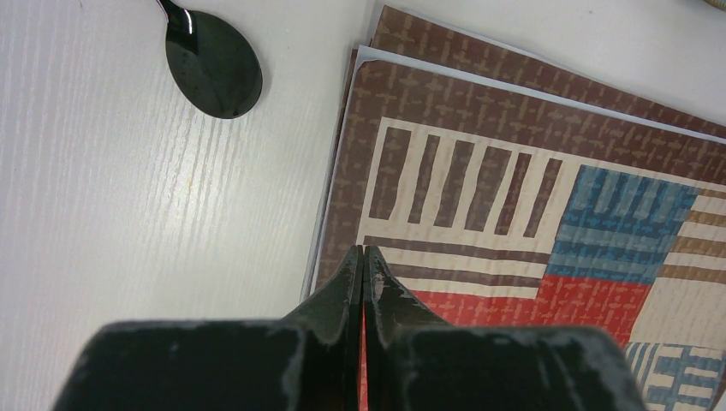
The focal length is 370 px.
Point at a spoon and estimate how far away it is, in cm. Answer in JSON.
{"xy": [210, 55], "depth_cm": 17.1}
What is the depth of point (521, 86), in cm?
21.4
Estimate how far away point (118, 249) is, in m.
0.201
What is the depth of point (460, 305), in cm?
25.7
